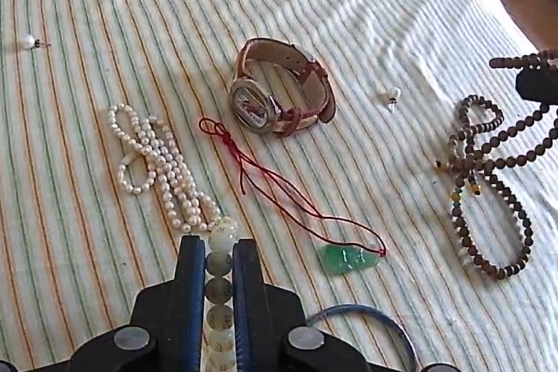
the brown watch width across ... 5.9 centimeters
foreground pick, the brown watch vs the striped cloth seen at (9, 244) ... The striped cloth
